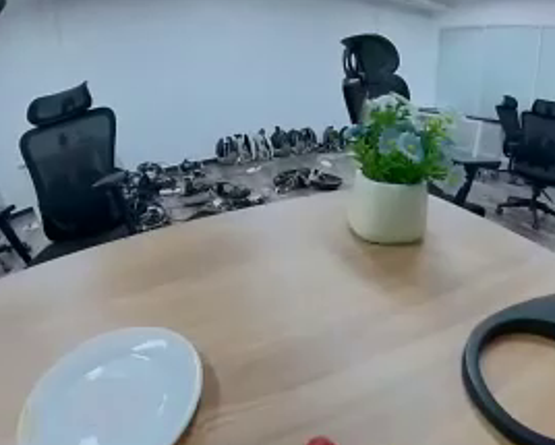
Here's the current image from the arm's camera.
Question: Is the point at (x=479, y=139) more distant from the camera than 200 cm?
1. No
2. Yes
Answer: 2

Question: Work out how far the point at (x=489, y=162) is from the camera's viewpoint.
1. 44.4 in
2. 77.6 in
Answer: 1

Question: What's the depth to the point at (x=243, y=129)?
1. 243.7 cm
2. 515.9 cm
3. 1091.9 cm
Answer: 2

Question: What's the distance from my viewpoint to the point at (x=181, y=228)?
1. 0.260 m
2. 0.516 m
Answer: 2

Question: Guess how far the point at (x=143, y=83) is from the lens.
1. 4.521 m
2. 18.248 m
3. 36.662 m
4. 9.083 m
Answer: 1

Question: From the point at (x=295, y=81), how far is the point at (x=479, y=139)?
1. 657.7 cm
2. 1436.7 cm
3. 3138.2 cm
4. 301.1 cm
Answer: 4

